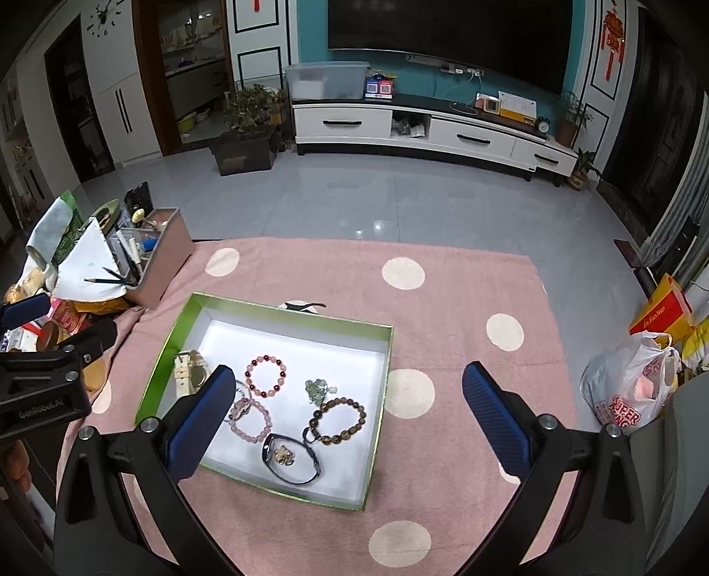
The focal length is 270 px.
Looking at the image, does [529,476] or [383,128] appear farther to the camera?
[383,128]

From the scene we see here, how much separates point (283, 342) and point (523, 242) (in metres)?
1.29

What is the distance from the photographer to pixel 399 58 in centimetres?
129.5

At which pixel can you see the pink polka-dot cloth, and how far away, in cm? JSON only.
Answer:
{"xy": [443, 287], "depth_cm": 43.1}

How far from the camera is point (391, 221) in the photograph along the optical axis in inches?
48.06

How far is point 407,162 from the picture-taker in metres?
1.60

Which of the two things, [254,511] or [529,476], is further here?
[254,511]

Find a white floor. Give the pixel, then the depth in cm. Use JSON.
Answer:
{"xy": [350, 373], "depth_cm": 34.3}

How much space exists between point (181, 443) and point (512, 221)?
158.1 centimetres

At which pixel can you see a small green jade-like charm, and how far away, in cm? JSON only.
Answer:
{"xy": [318, 390], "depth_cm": 32.6}

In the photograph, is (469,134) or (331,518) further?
(469,134)

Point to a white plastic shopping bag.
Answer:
(629, 394)

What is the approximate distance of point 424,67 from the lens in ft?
4.34

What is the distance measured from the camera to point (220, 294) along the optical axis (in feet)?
1.38

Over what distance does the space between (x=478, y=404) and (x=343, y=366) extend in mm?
270

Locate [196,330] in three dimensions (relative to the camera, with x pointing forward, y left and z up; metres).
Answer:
(0.347, 0.224, -0.062)

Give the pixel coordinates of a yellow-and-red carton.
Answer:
(662, 313)

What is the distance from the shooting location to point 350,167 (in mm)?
1541

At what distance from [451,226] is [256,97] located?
1455mm

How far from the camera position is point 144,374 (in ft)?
1.06

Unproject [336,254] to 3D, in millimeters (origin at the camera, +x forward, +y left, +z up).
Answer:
(472, 24, 58)

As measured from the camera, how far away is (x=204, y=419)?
7.7 centimetres
